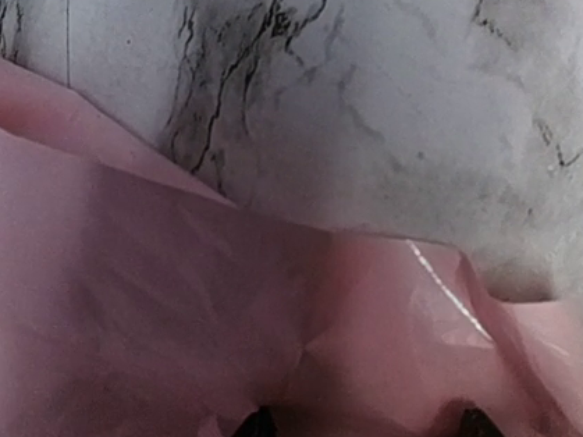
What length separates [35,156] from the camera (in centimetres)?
11.6

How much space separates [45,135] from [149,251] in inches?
1.91

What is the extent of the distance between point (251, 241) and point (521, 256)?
0.190 ft

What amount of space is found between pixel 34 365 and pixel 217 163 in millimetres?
76

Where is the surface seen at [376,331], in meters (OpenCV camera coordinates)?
(0.017, 0.024, 0.096)

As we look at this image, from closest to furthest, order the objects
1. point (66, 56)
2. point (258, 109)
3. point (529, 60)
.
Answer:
point (529, 60), point (258, 109), point (66, 56)

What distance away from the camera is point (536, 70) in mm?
77

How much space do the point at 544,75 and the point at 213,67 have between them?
0.074 meters

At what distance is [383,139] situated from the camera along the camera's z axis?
3.63 inches

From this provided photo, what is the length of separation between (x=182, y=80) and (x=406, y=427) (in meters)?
0.097

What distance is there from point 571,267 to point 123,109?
0.380ft

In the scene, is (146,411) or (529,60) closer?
(529,60)

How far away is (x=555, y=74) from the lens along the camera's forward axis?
0.248 feet

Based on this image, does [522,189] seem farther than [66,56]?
No

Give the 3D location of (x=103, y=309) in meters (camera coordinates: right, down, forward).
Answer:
(-0.049, 0.024, 0.114)

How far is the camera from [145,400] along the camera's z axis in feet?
0.364

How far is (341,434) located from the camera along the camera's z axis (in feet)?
0.330

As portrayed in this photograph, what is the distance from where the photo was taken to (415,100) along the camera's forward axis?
88 millimetres

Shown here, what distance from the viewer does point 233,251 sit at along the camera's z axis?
10.7 cm

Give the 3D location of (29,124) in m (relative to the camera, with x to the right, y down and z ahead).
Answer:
(-0.078, -0.026, 0.122)

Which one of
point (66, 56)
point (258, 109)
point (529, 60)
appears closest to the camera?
point (529, 60)

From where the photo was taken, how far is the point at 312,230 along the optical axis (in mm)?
101

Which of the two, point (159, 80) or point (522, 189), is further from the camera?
point (159, 80)
